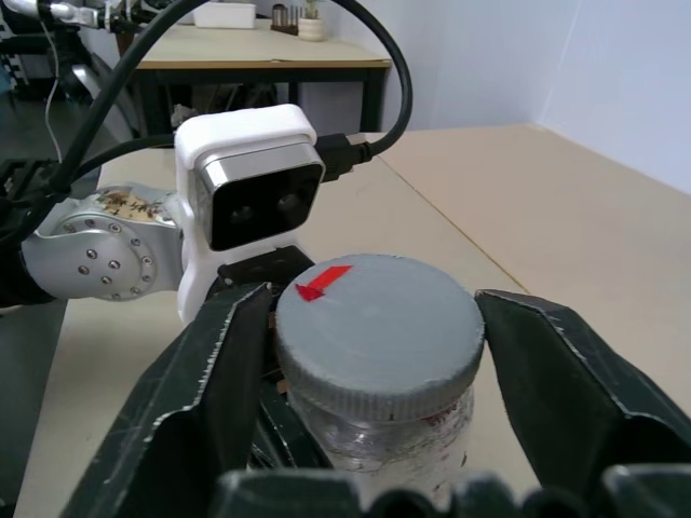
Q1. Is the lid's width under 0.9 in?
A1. No

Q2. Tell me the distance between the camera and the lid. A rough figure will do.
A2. 4 in

